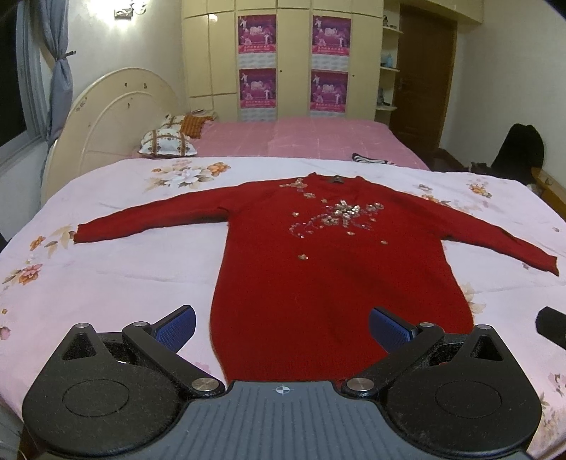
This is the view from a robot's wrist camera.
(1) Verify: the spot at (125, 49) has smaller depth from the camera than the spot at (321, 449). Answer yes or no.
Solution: No
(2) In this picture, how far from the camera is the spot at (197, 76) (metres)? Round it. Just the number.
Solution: 2.3
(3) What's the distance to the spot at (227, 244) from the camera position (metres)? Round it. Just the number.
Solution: 0.4
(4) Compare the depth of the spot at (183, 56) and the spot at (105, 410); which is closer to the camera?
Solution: spot at (105, 410)
